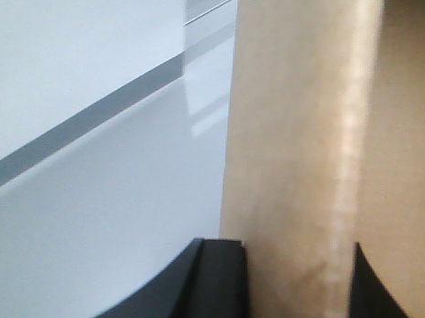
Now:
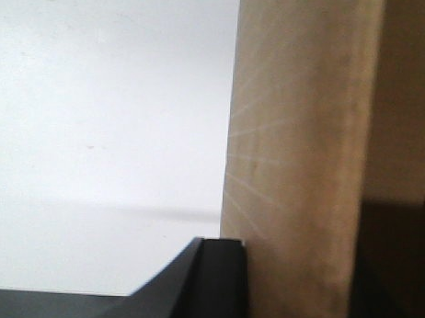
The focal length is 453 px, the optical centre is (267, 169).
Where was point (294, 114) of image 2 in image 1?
[284, 66]
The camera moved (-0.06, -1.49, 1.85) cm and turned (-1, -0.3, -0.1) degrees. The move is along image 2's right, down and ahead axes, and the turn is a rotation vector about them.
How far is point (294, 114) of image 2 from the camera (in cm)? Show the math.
Match in image 1: (284, 66)
Lens distortion: small
Without the rotation = (284, 66) rotated by (1, 0.3, 0.1) degrees = (287, 58)
Shift in y = 58 − 114 = -56 px
Pixels from centre = 58 − 169 = -111 px
Depth = (focal length × move down − pixels from centre × move ahead) / shift = (453 × (-1.49) − (-111) × 1.85) / (-56) = (-674.97 − (-205.35)) / (-56) = -469.62 / (-56) = 8.4 cm
